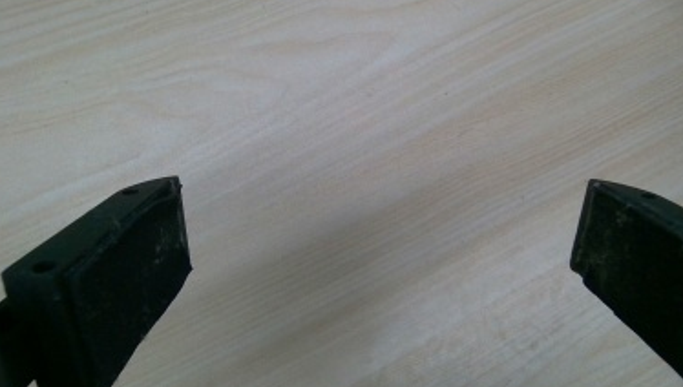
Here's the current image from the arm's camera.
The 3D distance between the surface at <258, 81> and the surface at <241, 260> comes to 0.080 metres.
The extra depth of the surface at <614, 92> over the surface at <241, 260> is 0.035 metres.
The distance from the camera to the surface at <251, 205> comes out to 0.167 metres.
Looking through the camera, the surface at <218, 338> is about 0.155 metres away.
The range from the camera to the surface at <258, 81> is 0.180 metres.
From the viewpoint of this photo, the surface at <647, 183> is 0.188 metres away.
